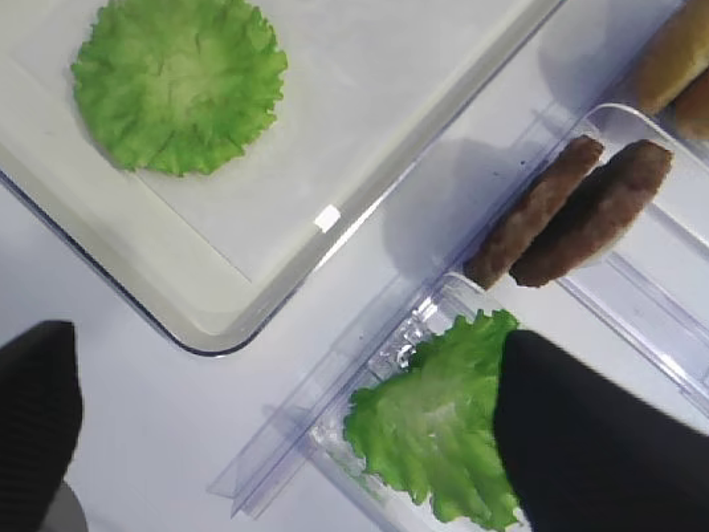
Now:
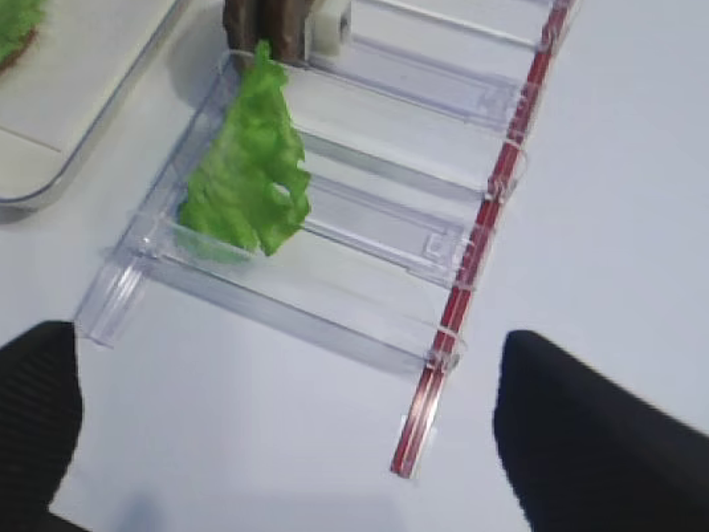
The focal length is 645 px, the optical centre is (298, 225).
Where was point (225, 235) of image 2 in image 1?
[398, 473]
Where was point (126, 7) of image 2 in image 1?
[359, 116]
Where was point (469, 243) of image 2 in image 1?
out of view
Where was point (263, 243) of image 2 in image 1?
[436, 506]
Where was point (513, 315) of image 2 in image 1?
out of view
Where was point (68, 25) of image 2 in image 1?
[291, 121]
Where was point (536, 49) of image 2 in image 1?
out of view
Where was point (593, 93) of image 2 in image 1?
out of view
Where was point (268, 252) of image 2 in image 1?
[438, 518]
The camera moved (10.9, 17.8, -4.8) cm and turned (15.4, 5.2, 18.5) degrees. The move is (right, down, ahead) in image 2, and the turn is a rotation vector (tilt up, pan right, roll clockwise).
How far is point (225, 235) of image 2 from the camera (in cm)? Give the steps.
In image 1: (398, 473)
Lens distortion: small
Without the rotation = (398, 473) rotated by (-15.4, -5.2, -18.5) degrees = (463, 647)
Shift in y = 647 - 235 = 412 px
Pixels from centre = 647 - 225 = 422 px
Depth = (focal length · move down - pixels from centre · move ahead) / shift = (645 · 17.8 - 422 · (-4.8)) / 412 = (11481 - (-2025.6)) / 412 = 13506.6 / 412 = 32.8 cm
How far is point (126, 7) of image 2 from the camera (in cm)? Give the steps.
In image 1: (359, 116)
Lens distortion: small
Without the rotation = (359, 116) rotated by (-15.4, -5.2, -18.5) degrees = (291, 284)
Shift in y = 284 - 7 = 277 px
Pixels from centre = 284 - 225 = 59 px
Depth = (focal length · move down - pixels from centre · move ahead) / shift = (645 · 17.8 - 59 · (-4.8)) / 277 = (11481 - (-283.2)) / 277 = 11764.2 / 277 = 42.5 cm
